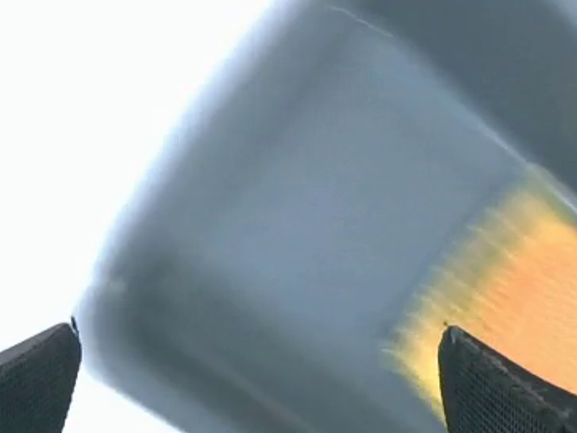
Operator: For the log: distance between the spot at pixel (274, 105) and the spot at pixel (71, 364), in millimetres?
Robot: ~366 mm
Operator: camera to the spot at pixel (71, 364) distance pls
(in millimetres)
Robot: ~142 mm
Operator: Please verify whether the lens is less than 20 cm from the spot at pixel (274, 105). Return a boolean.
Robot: false
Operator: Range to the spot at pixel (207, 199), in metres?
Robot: ~0.468 m
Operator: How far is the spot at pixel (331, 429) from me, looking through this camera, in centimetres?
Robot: ~47.9 cm
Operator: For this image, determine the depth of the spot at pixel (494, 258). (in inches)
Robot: ~20.3 in
